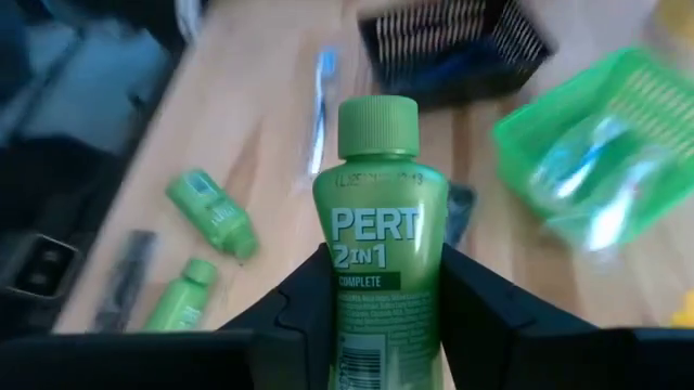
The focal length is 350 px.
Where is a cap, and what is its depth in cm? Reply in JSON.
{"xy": [377, 124], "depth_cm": 9.1}
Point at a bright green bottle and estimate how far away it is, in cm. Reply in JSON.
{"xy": [378, 217], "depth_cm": 8.7}
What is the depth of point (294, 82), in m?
0.385
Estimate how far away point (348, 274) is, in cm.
8.8
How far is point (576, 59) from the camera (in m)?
0.359
